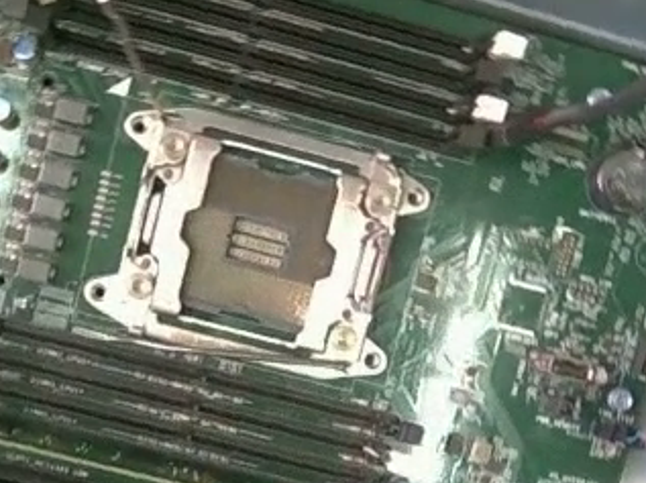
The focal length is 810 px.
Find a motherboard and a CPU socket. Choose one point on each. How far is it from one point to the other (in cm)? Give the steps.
Motherboard: pixel (192, 296), depth ~ 26.6 cm
CPU socket: pixel (255, 255), depth ~ 26.6 cm
Gap in the image plane ~ 2.5 cm
Depth gap = 26.6 - 26.6 = 0.0 cm
Total distance = sqrt(gap in the image plane**2 + depth gap**2) = sqrt(2.5**2 + 0.0**2) = 2.5 cm
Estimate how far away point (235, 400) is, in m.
0.270
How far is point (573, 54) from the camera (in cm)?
26.6
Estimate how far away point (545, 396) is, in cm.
27.5
